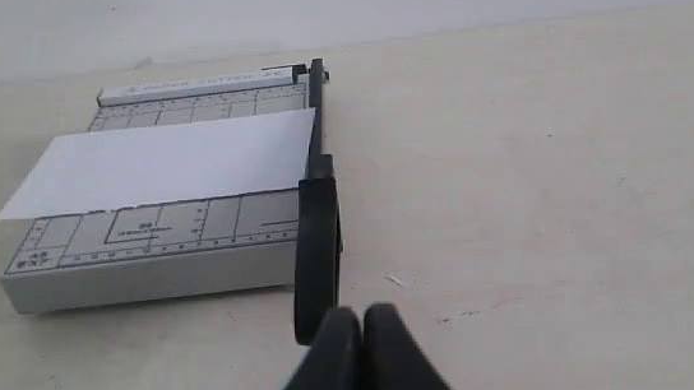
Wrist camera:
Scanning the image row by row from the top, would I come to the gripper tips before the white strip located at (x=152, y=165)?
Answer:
No
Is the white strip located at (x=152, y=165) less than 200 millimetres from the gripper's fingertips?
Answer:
No
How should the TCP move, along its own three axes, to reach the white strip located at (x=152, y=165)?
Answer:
Left 140 millimetres; down 72 millimetres; forward 317 millimetres
